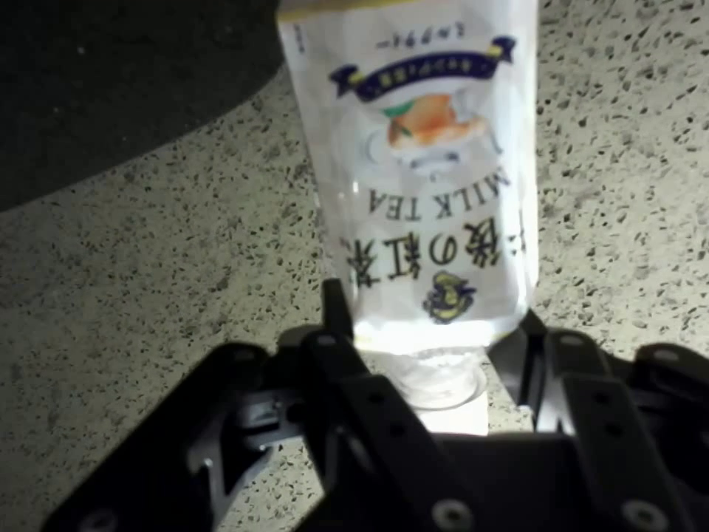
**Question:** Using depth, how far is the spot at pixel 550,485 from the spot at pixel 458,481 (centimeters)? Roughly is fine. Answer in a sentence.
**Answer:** It comes to 2cm.

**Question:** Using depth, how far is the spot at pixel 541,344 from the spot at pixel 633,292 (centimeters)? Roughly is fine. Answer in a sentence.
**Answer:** It comes to 13cm.

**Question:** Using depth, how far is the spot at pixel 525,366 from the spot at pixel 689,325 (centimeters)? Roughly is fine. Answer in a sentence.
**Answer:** It comes to 14cm.

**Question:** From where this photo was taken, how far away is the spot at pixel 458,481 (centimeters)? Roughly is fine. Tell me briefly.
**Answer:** 8cm or so.

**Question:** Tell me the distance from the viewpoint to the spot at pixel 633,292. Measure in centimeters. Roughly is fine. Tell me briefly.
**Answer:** 24cm.

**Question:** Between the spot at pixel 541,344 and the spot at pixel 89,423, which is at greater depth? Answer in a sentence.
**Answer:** The spot at pixel 89,423 is deeper.

